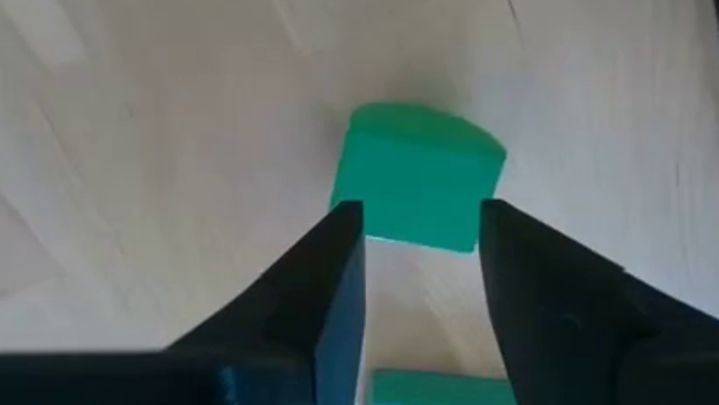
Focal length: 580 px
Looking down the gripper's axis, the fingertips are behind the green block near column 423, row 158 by 3.1 centimeters.
